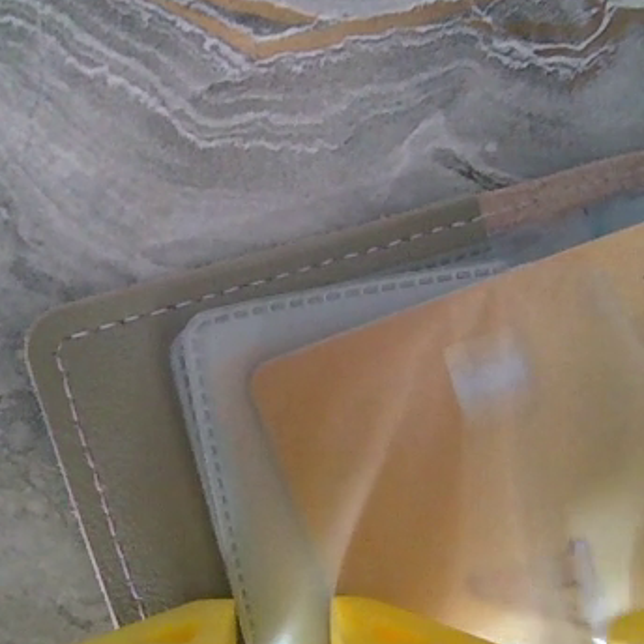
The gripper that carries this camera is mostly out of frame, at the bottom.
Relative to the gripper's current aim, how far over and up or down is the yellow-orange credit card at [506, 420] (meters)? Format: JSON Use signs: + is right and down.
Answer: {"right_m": 0.029, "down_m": -0.024}
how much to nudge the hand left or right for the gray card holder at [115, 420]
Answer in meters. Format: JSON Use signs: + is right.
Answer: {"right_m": -0.020}
